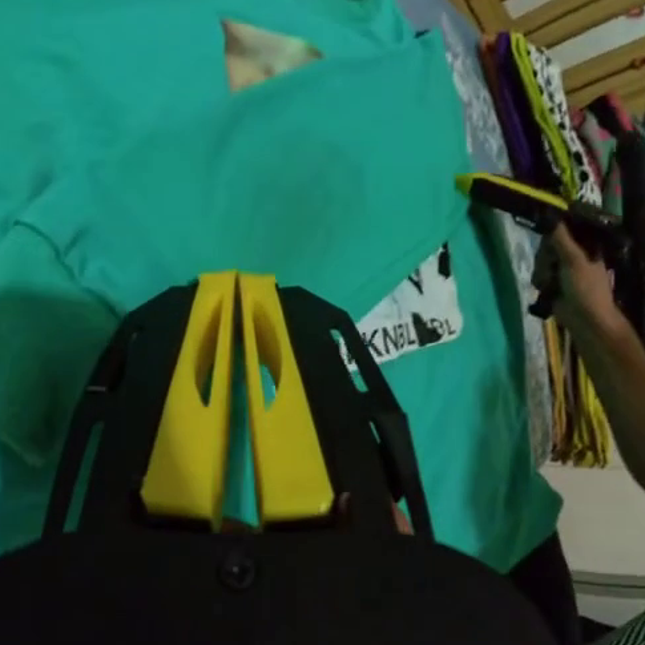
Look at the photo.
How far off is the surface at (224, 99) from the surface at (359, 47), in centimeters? About 26.5 cm.
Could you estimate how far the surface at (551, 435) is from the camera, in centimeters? About 77.8 cm.
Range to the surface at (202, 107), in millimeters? About 227 mm.
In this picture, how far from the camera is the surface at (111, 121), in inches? About 7.1 in.
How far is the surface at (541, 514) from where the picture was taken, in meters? About 0.494 m.
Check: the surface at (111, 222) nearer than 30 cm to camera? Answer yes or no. Yes.
